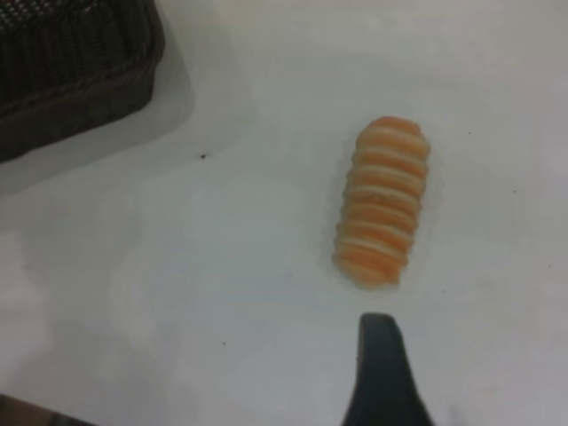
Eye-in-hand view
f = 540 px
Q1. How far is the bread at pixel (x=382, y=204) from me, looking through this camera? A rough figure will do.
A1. Roughly 42 cm.

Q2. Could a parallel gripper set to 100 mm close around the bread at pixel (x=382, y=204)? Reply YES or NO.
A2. YES

